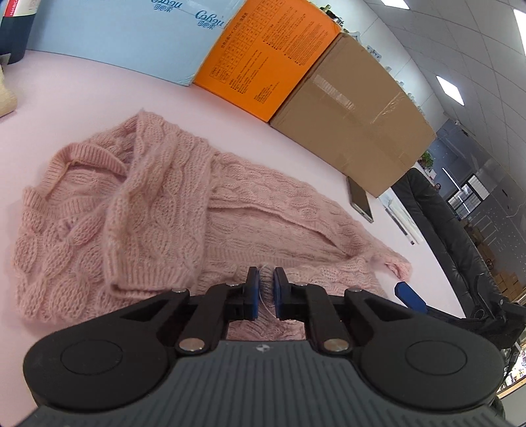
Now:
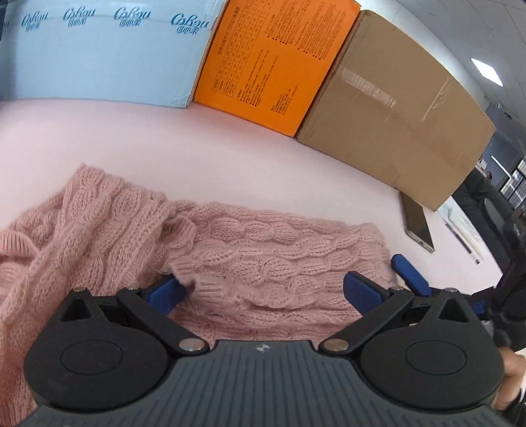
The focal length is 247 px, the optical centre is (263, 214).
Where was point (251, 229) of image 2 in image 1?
[251, 175]
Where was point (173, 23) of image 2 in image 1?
[197, 17]
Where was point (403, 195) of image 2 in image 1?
[350, 180]
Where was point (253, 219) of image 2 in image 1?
[252, 169]
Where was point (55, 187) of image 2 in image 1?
[104, 124]
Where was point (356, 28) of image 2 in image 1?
[333, 45]
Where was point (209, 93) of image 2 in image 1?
[206, 77]
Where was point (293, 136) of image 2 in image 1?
[267, 122]
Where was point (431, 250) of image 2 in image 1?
[371, 221]
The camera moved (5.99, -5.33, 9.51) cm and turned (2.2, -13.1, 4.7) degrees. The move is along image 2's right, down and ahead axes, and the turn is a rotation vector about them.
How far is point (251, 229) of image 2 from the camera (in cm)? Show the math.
Same point in image 1: (251, 175)
Lens distortion: small
With the camera's turn undone = (251, 175) rotated by (-2.2, 13.1, -4.7) degrees = (305, 183)
Shift in x = 305 - 251 = 54 px
Pixels from centre = 305 - 263 = 42 px
Depth = (focal length × move right - pixels from centre × move ahead) / shift = (247 × 5.99 - 42 × 9.51) / 54 = (1479.53 - 399.42) / 54 = 1080.11 / 54 = 20.0 cm
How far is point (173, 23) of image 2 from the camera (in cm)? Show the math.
Same point in image 1: (197, 17)
Lens distortion: too large to triangulate
Estimated depth ≈ 25.1 cm
